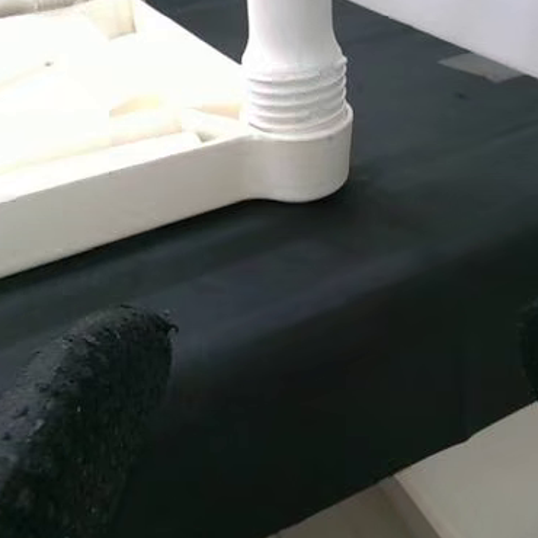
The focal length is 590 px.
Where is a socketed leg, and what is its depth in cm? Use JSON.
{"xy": [291, 61], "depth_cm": 23.9}
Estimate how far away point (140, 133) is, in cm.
28.5
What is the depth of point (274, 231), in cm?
26.7
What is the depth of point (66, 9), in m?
0.459
